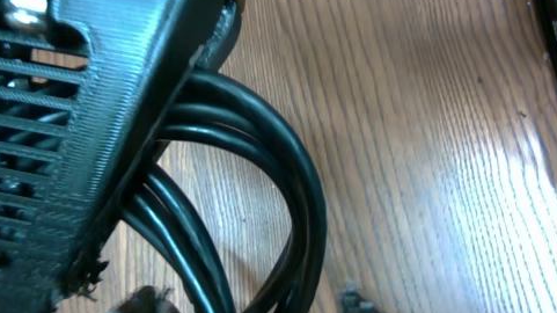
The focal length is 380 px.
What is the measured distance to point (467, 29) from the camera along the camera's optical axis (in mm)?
320

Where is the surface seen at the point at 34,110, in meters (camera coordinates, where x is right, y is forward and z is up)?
(-0.042, 0.061, 0.008)

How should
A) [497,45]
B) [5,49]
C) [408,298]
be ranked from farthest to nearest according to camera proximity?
[497,45]
[408,298]
[5,49]

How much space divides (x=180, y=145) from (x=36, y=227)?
27.4 cm

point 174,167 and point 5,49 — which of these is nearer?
point 5,49

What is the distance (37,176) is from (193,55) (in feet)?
0.11

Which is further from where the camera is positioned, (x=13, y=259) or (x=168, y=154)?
(x=168, y=154)

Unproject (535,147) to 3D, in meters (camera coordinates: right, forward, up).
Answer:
(0.193, 0.295, 0.006)

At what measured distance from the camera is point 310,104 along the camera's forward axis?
324 millimetres

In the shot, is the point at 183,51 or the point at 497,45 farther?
the point at 497,45

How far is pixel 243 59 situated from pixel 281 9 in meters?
0.06

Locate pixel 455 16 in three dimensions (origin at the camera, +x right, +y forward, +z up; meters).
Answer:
(0.145, 0.324, 0.115)

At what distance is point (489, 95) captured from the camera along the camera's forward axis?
1.007 ft

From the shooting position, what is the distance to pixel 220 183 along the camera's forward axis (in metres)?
0.32

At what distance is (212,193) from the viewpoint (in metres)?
0.32

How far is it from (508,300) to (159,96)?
0.30 m

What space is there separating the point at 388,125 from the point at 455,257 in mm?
113

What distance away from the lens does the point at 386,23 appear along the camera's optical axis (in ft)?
1.08

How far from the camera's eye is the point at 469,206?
0.29m

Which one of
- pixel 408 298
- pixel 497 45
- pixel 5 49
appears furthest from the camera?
pixel 497 45

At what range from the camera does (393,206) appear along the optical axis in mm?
299

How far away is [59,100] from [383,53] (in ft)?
0.99

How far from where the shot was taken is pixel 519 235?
28.4cm
